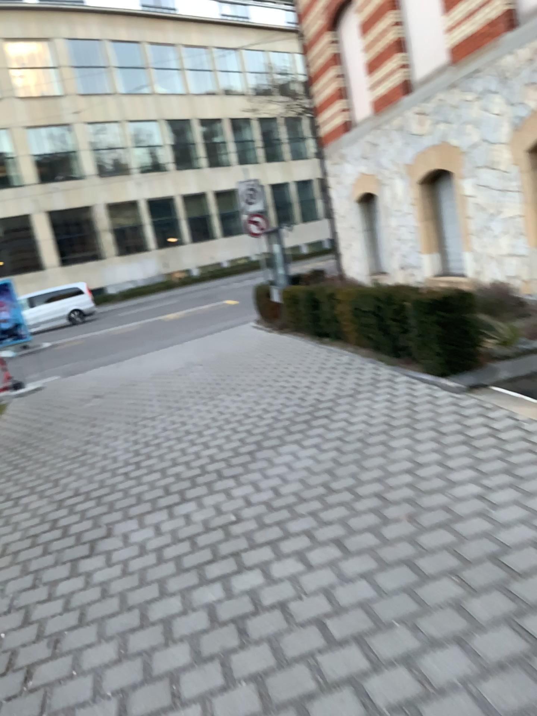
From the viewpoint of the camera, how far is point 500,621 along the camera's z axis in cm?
215

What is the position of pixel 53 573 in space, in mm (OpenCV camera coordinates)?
(-1217, 1269, 3412)

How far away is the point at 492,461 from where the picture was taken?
11.8 feet

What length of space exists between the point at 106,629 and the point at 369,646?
123cm

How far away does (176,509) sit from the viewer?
3.94 meters

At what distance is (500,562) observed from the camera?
2523 mm

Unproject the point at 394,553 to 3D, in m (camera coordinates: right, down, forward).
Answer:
(0.59, 0.95, 2.79)

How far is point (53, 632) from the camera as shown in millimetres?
2791

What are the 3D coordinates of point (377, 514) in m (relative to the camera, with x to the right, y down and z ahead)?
(0.60, 0.89, 3.23)

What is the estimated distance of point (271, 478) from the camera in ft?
13.6

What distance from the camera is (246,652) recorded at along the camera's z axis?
7.58 ft

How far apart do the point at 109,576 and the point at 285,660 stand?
1367 mm

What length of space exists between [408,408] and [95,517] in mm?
2557

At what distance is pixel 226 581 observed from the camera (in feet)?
9.44

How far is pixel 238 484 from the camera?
4.17 m

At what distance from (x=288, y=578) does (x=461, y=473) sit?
1319 mm
